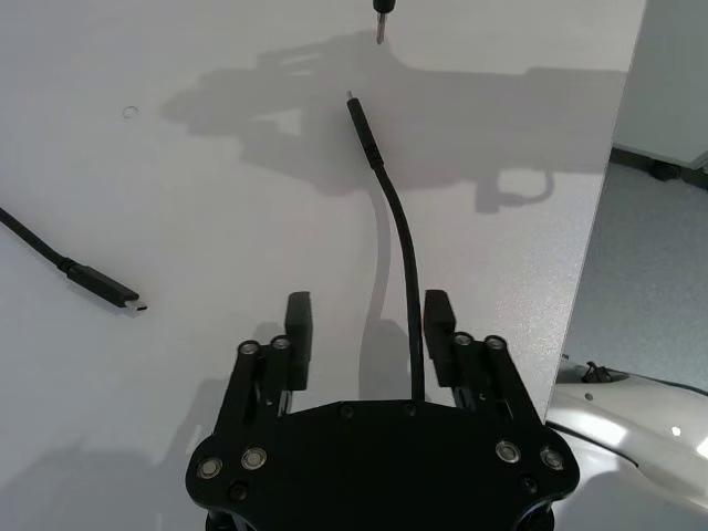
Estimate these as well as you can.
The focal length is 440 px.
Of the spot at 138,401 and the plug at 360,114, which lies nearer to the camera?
spot at 138,401
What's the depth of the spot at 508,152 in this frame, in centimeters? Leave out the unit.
24.1
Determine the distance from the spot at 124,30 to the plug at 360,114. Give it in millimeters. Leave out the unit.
135
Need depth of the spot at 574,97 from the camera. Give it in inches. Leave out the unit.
10.4
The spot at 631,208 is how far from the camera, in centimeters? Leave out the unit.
149.4
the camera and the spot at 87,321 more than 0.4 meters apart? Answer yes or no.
No
